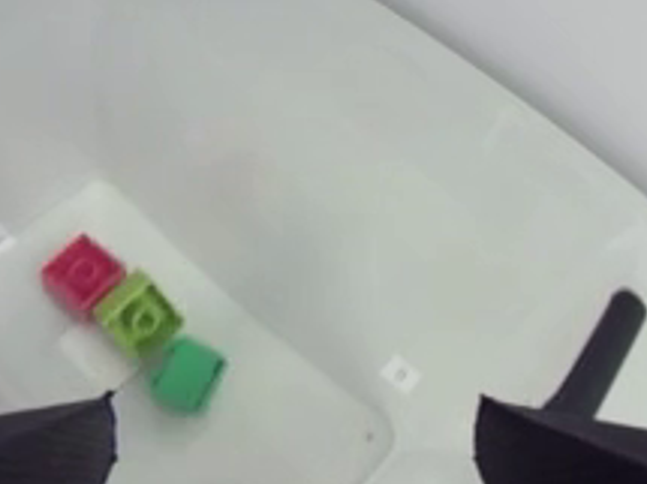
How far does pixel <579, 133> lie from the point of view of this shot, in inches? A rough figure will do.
21 in

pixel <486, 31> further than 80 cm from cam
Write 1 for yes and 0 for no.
0

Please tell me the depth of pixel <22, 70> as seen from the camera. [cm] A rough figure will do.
30 cm

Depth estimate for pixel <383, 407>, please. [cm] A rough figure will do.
34 cm

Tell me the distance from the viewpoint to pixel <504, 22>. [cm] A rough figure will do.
51 cm

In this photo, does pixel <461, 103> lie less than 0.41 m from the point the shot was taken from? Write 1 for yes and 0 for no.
1

